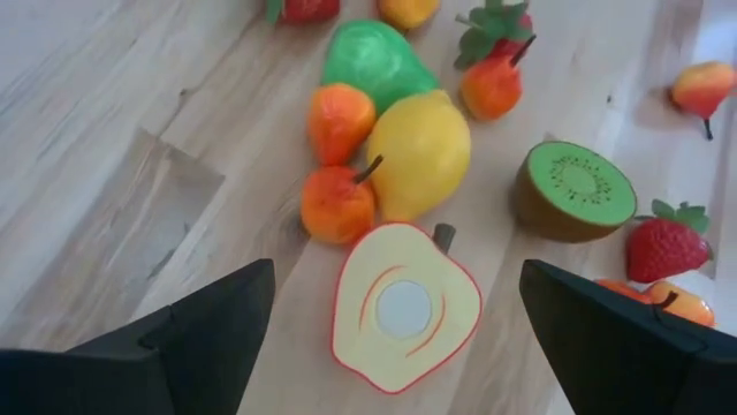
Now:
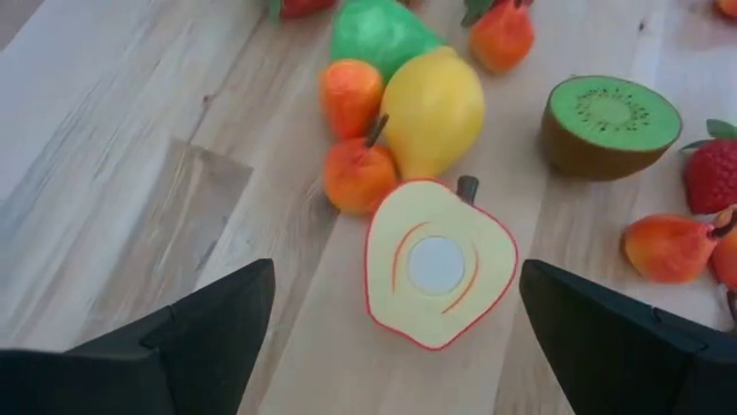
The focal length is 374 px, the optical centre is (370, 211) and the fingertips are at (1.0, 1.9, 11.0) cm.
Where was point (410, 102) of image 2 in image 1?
[402, 143]
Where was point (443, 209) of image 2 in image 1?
[419, 255]
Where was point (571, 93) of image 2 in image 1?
[548, 157]
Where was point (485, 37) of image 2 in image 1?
[476, 85]
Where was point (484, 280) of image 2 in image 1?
[447, 329]
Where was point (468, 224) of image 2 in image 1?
[440, 273]
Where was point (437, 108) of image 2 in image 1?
[426, 154]
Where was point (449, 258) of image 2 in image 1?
[418, 304]
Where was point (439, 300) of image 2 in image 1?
[402, 344]
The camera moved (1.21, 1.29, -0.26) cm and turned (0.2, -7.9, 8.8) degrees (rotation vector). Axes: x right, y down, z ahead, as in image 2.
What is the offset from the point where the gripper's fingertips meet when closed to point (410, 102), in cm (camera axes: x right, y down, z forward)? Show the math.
In image 1: (402, 143)
Lens distortion: small
Corrected for the turn = (402, 143) rotated by (-0.2, 7.9, -8.8) degrees = (444, 135)
Parallax in x = 444 - 410 = 34 px
Pixels from centre = 444 - 370 = 74 px
Depth = (focal length * move right - pixels from centre * move ahead) / parallax = (374 * 1.21 - 74 * (-0.26)) / 34 = (452.54 - (-19.24)) / 34 = 471.78 / 34 = 13.9 cm
Right of the camera = (x - centre x) * depth / focal length = (410 - 370) * 13.9 / 374 = 1.5 cm
Down from the camera = (y - centre y) * depth / focal length = (102 - 211) * 13.9 / 374 = -4.1 cm
Offset = (right, down, depth) - fingertips = (1.5, -4.1, 13.9) - (1.0, 1.9, 11.0) = (0.5, -6.0, 2.9) cm
Between the fingers? no
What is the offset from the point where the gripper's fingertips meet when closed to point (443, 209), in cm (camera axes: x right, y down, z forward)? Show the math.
In image 1: (419, 255)
Lens distortion: small
Corrected for the turn = (419, 255) rotated by (-0.2, 7.9, -8.8) degrees = (479, 245)
Parallax in x = 479 - 443 = 36 px
Pixels from centre = 479 - 370 = 109 px
Depth = (focal length * move right - pixels from centre * move ahead) / parallax = (374 * 1.21 - 109 * (-0.26)) / 36 = (452.54 - (-28.34)) / 36 = 480.88 / 36 = 13.4 cm
Right of the camera = (x - centre x) * depth / focal length = (443 - 370) * 13.4 / 374 = 2.6 cm
Down from the camera = (y - centre y) * depth / focal length = (209 - 211) * 13.4 / 374 = -0.1 cm
Offset = (right, down, depth) - fingertips = (2.6, -0.1, 13.4) - (1.0, 1.9, 11.0) = (1.6, -2.0, 2.4) cm
Between the fingers? no
